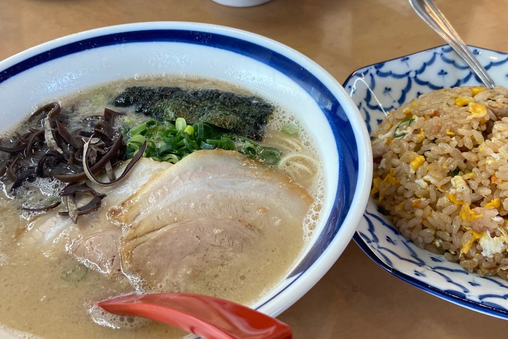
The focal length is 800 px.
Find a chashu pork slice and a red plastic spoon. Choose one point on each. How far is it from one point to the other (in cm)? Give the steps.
Chashu pork slice: pixel (204, 217), depth ~ 42.7 cm
Red plastic spoon: pixel (215, 325), depth ~ 35.3 cm
Offset across the image ~ 4.1 cm
Depth offset = 42.7 - 35.3 = 7.4 cm
Total distance = sqrt(offset across the image**2 + depth offset**2) = sqrt(4.1**2 + 7.4**2) = 8.5 cm
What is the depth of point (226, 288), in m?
0.408
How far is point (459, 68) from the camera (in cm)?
53.8
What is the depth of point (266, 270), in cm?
41.3
